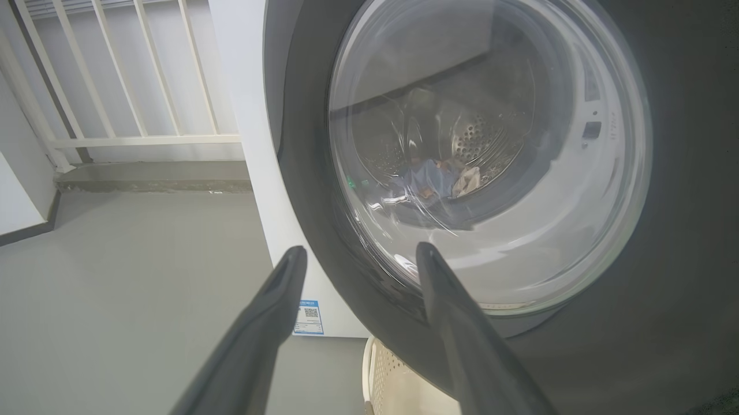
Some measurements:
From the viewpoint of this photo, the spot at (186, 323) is 65.8 cm away.
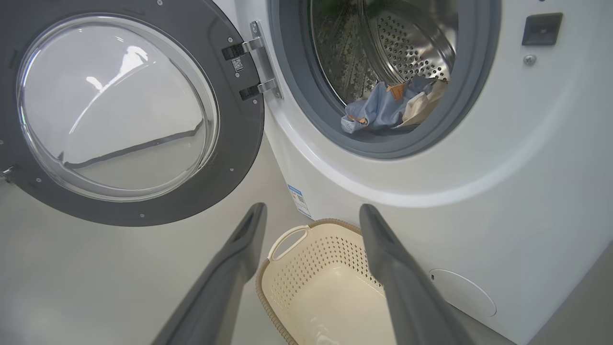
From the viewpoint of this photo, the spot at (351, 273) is 51.5 cm away.
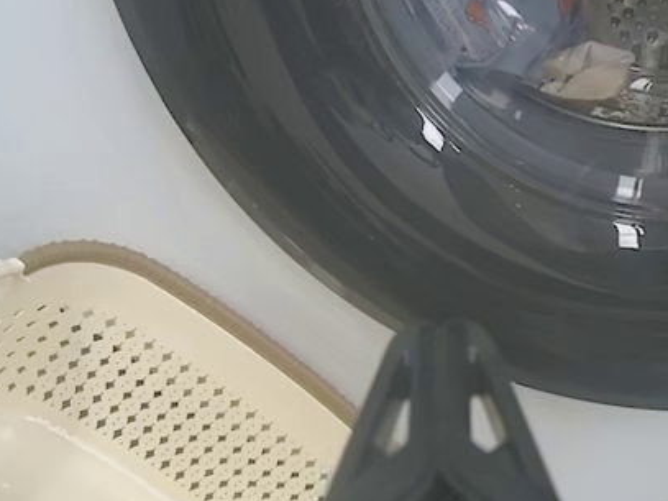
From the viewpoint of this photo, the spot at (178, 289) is 45.6 cm away.
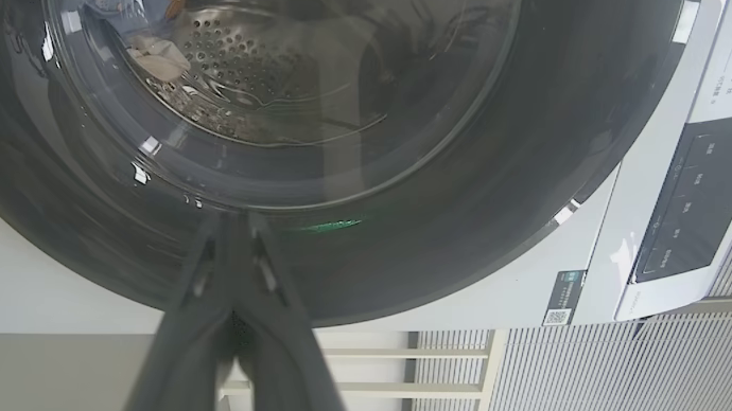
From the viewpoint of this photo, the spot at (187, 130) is 36.8 cm away.
